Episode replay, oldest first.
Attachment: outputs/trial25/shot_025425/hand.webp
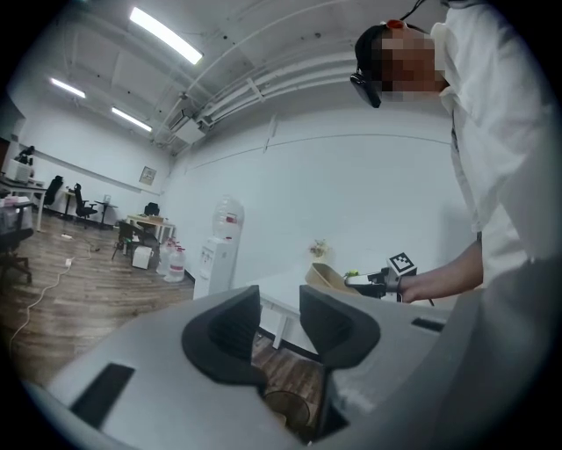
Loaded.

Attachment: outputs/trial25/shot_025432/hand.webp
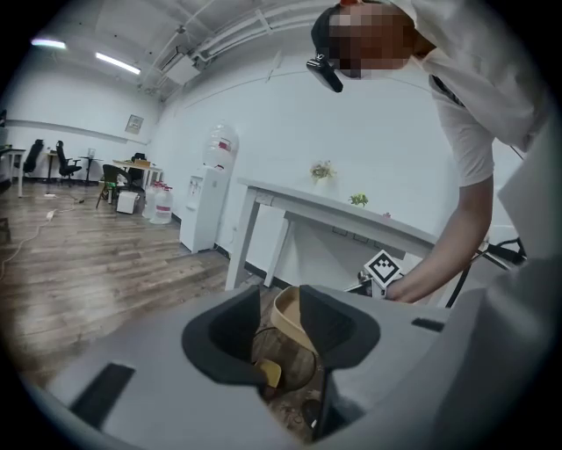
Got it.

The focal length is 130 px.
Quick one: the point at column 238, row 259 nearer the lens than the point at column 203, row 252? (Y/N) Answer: Y.
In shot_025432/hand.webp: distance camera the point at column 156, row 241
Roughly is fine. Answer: 1.1 m.
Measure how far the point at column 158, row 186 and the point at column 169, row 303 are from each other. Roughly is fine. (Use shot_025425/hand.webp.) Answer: 4.4 m.
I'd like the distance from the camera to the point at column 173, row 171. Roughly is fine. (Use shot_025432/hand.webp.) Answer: 1.9 m.
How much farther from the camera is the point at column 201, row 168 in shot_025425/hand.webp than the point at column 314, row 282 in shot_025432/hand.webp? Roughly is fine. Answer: 1.5 m.
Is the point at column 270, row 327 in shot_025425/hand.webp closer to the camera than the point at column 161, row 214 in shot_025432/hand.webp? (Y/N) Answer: Y.
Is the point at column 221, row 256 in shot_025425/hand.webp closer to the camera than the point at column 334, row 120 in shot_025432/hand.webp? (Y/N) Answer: N.
